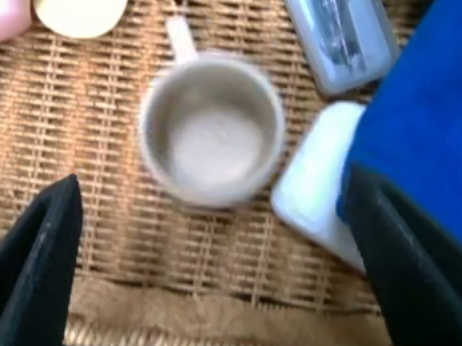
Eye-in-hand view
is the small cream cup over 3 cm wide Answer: Yep.
